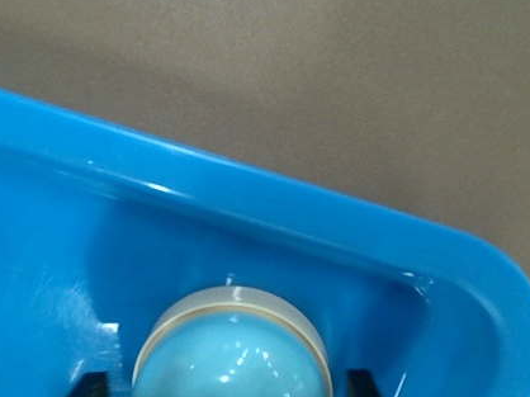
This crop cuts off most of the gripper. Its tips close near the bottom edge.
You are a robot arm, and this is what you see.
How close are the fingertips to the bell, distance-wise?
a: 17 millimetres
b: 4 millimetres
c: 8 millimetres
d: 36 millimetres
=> d
